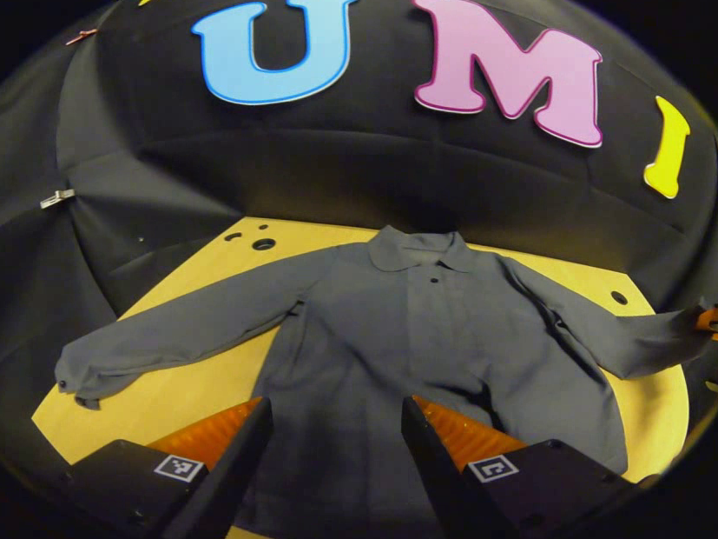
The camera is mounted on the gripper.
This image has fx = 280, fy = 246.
(1) Say how far the yellow wood-grain table seen at <174, 390> is from the point at <372, 190>. Round it.
Solution: 53 centimetres
(2) From the camera, how far is the point at <141, 129>? Round it.
Solution: 46 centimetres
(3) From where this photo was taken, how far away is the yellow wood-grain table seen at <174, 390>? Round it.
Solution: 26 centimetres
(4) The point at <327, 193> — depth? Round it.
Solution: 58 centimetres
(5) Depth of the plain dark grey garment seen at <425, 342> from the viewer? Round it.
Solution: 36 centimetres
